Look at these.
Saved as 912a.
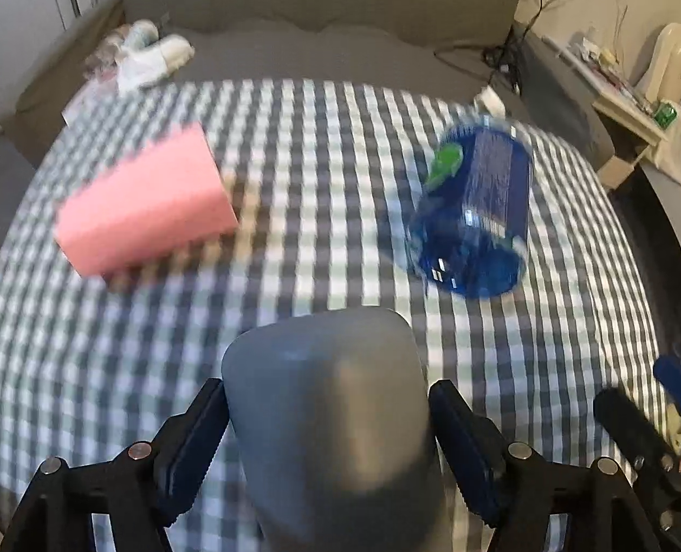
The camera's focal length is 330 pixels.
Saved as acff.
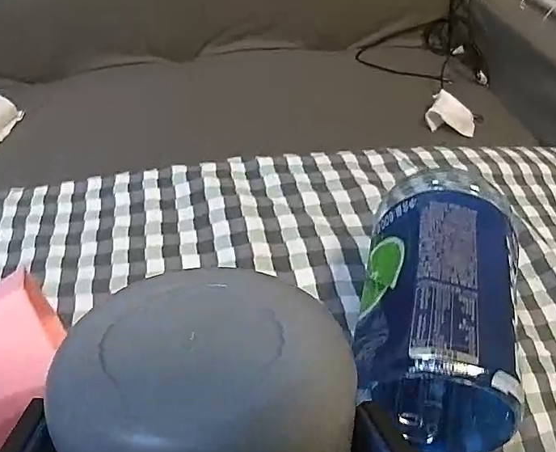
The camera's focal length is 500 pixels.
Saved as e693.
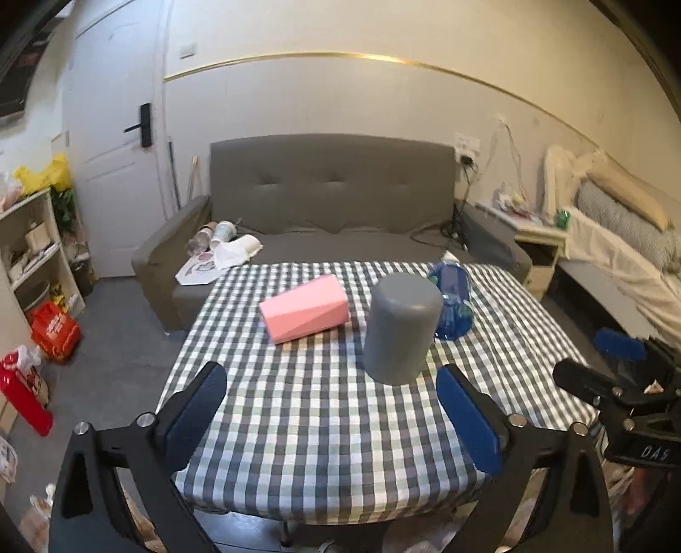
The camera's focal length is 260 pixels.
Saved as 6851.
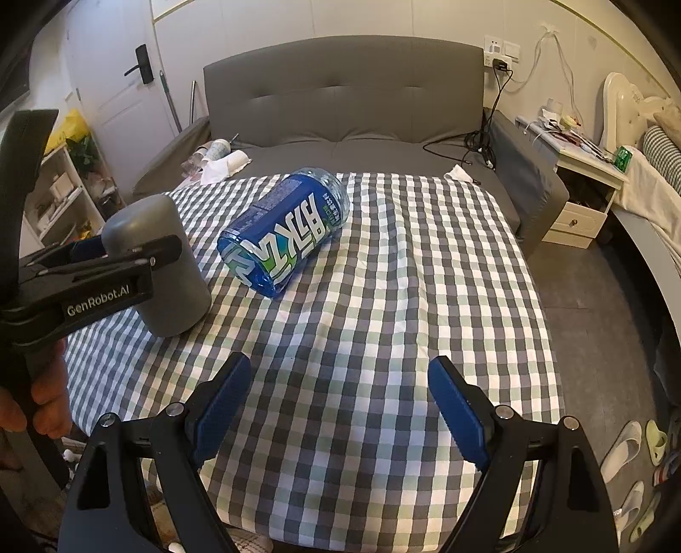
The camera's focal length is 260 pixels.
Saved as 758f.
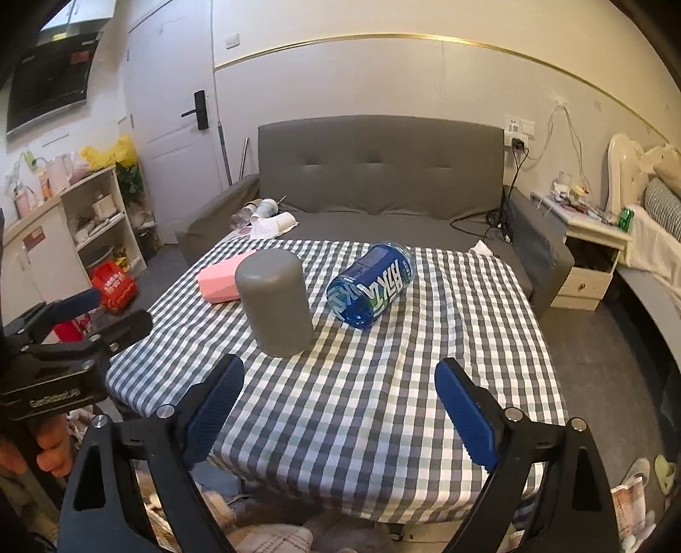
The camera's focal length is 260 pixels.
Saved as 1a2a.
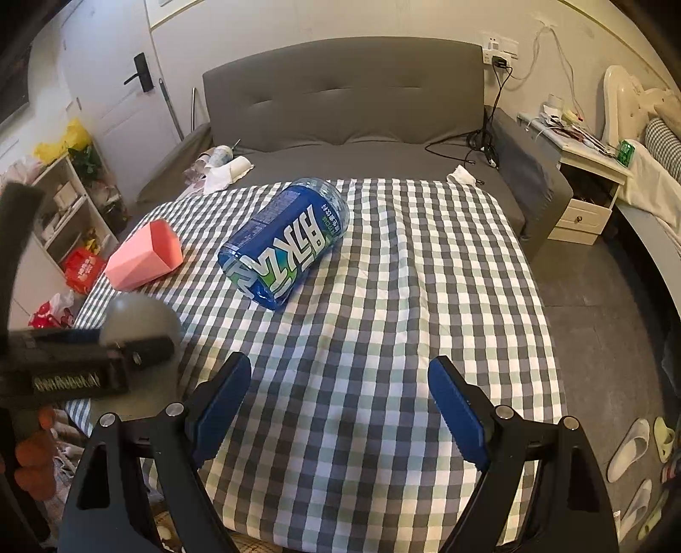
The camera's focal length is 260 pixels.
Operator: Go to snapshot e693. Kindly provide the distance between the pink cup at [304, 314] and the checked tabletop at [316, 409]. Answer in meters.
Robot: 0.104 m
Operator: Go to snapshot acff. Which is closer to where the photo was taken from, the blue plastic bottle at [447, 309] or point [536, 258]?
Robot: the blue plastic bottle at [447, 309]
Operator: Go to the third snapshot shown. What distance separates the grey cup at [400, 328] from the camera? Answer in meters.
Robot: 0.218 m
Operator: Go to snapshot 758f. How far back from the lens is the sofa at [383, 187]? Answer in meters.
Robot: 1.075 m
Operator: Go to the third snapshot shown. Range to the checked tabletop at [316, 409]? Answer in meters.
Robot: 0.233 m
